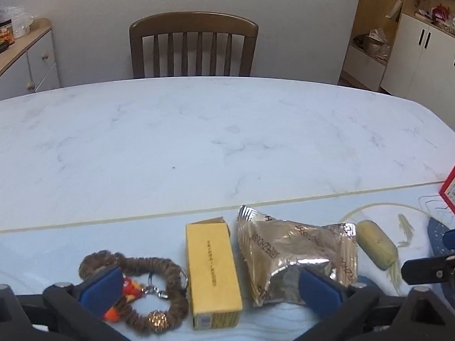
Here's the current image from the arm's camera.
Q1. From the viewpoint of the camera, is the silver foil packet to the right or left of the brown scrunchie?
A1. right

Q2. Looking from the silver foil packet in the image, is the brown scrunchie up or down?
A2. down

Q3. the move from the silver foil packet seen at (276,249) to the yellow carton seen at (213,282) in camera left/right, up/down, forward/back?
A3. left 1.7 inches; down 0.7 inches; back 0.5 inches

